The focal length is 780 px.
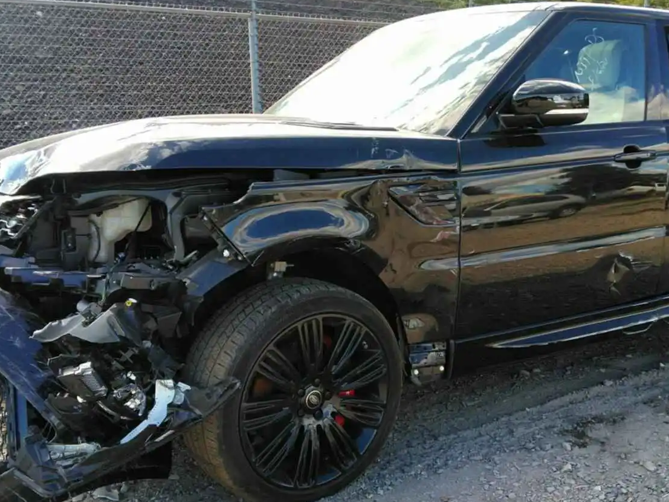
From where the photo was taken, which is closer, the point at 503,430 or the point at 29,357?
the point at 29,357

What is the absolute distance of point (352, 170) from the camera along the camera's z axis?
2.94 meters

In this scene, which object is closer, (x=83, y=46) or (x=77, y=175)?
(x=77, y=175)

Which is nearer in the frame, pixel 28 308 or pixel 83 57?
pixel 28 308

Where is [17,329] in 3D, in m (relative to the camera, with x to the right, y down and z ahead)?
(-1.04, 0.26, 2.66)

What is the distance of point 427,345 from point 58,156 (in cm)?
160

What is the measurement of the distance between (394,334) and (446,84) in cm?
115

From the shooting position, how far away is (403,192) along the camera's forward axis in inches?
120

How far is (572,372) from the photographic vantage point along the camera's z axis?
436cm

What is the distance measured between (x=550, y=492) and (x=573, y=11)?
7.09ft

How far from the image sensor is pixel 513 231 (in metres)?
3.31

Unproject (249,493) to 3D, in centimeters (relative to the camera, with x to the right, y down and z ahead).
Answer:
(-31, 89, 286)

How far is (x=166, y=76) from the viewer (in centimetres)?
1609

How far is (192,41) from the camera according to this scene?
1723 centimetres

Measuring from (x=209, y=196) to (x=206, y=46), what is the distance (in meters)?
15.2

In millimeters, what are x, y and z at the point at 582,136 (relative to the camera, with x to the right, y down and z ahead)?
(1126, -516, 3484)

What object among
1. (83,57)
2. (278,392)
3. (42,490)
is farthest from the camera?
(83,57)

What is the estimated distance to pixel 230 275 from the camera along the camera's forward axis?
276 centimetres

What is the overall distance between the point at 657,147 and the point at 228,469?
8.27ft

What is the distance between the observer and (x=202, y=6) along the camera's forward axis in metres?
18.3

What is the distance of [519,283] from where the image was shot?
3.39 meters

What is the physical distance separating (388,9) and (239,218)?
17.5m

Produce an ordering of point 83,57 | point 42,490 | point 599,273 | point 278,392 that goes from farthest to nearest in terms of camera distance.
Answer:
point 83,57 → point 599,273 → point 278,392 → point 42,490
